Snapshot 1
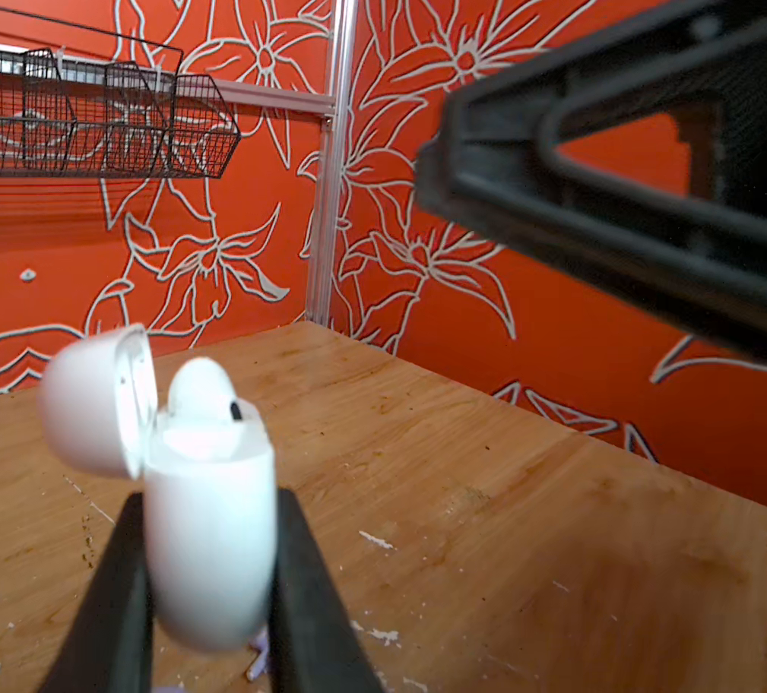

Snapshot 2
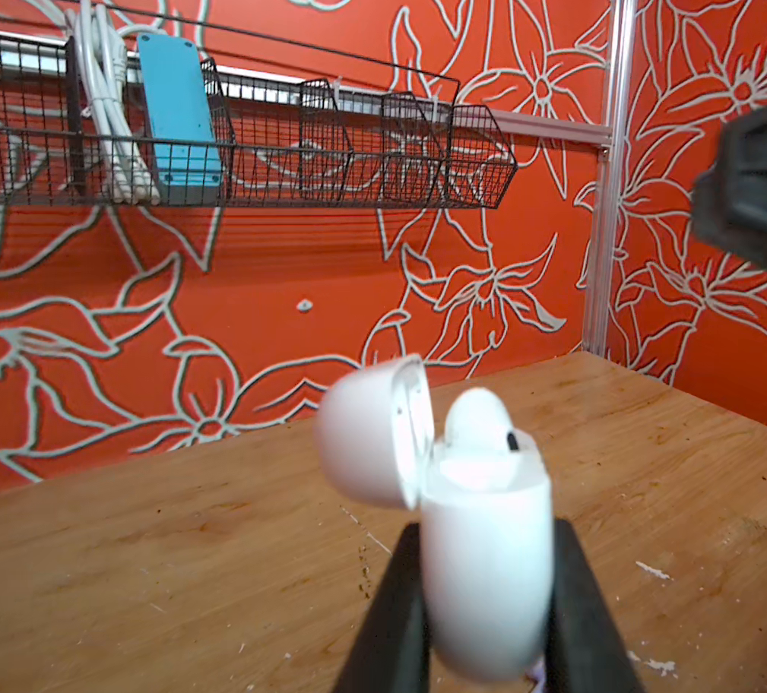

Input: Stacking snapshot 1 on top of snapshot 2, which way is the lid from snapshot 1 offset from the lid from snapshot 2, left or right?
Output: Left.
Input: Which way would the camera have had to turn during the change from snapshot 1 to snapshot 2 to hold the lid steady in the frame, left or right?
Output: Right.
